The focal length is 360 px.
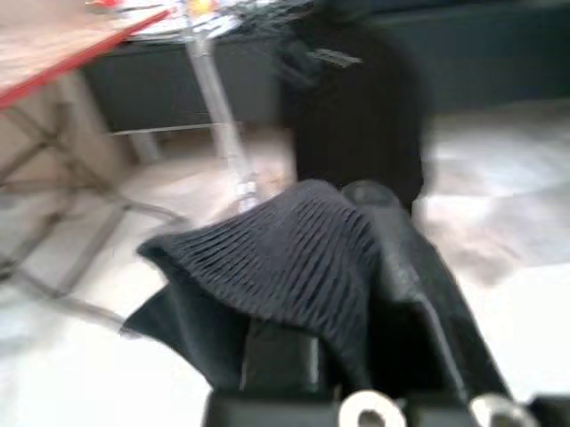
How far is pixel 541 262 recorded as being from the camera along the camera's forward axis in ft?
3.396

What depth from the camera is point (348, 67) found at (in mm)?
652

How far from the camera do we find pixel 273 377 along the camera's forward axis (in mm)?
65

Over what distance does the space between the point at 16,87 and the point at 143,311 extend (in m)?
0.627

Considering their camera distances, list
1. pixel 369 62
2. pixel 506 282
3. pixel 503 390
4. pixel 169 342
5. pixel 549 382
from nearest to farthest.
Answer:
pixel 503 390 → pixel 169 342 → pixel 369 62 → pixel 549 382 → pixel 506 282

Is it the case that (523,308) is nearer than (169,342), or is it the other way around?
(169,342)

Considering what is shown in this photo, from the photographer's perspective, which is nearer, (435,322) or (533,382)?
(435,322)

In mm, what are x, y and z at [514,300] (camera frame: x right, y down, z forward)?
(615, 248, 953)

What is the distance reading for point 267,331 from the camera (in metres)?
0.072

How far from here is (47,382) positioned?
2.983ft

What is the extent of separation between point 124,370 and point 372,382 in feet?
3.329

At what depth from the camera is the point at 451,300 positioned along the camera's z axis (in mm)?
80

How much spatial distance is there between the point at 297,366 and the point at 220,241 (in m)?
0.029

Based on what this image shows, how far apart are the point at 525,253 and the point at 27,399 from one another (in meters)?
1.415

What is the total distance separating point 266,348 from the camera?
7.0cm

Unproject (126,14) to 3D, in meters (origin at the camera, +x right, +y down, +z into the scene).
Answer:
(-0.454, -0.555, 1.023)

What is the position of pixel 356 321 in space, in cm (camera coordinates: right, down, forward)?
(1.6, 2.5, 8.0)

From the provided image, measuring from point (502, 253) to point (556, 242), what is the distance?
0.570 ft

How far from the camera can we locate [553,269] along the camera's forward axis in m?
1.014

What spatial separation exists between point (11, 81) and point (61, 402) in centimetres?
74.9

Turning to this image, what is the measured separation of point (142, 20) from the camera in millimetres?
985

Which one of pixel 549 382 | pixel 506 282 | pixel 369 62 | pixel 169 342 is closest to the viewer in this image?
pixel 169 342

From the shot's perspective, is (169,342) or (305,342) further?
(169,342)
